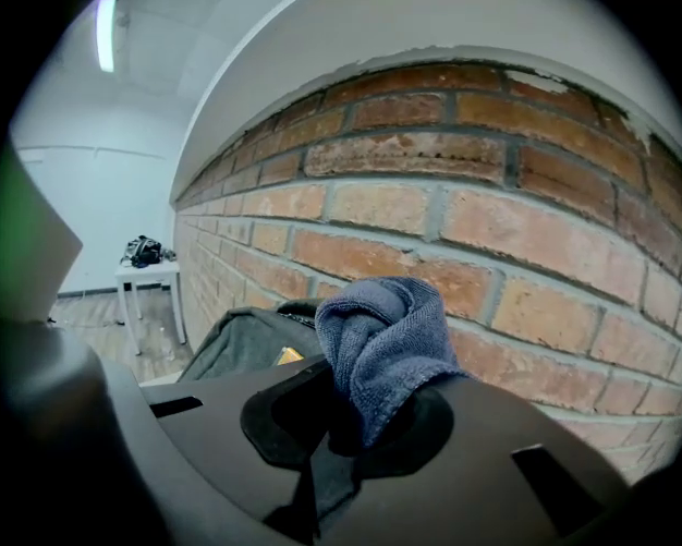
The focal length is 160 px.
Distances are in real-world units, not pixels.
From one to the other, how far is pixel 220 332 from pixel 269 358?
10.1 cm

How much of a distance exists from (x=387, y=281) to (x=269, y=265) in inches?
8.36

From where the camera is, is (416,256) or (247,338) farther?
(247,338)

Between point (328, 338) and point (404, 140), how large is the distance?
18.6 centimetres

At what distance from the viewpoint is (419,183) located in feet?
0.42

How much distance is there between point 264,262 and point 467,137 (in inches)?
12.23

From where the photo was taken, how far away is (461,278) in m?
0.11

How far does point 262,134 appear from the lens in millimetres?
278

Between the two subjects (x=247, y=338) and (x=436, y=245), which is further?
(x=247, y=338)

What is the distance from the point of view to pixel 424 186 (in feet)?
0.41

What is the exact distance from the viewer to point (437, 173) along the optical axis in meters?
0.12

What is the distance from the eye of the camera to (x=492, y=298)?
10.0 centimetres

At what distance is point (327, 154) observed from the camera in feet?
0.60

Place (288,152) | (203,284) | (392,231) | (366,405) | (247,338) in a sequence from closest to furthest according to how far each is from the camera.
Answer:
1. (366,405)
2. (392,231)
3. (247,338)
4. (288,152)
5. (203,284)

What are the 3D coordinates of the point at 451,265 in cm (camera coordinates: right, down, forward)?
(9.0, -0.6, 11.8)

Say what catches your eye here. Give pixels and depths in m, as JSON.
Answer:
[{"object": "cloth", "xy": [381, 339], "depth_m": 0.079}]

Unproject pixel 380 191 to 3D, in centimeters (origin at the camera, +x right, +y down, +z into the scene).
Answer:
(3.8, -8.0, 14.9)

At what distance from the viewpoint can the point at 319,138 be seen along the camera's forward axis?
18.9cm
